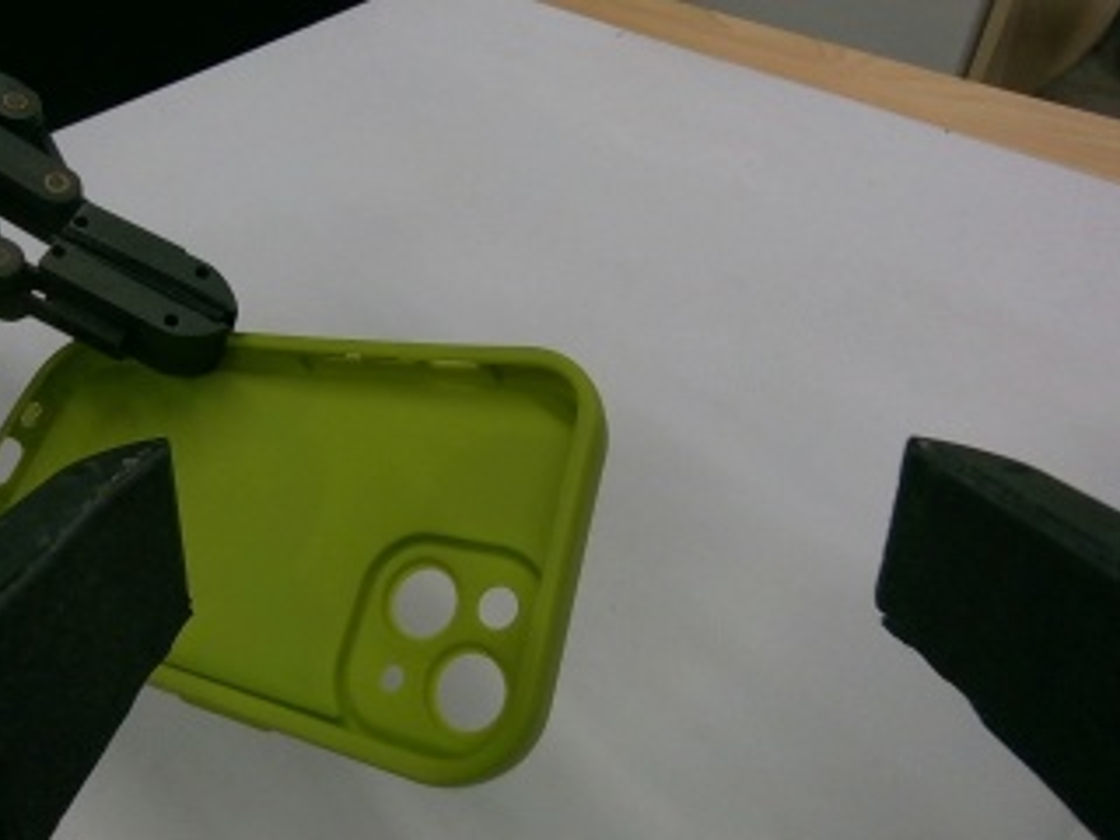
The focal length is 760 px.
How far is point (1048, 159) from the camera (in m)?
0.374
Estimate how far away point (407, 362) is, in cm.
15.3
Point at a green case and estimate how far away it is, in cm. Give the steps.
Position in the image: (386, 463)
Edges: (215, 708), (338, 340)
Apparent size = √((338 − 215)² + (708 − 340)²) = 388 px
Real size ≈ 7.5 cm
Distance from the camera = focal length × real size ÷ apparent size = 760 × 7.5 ÷ 388 = 14.7 cm
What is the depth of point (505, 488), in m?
0.138
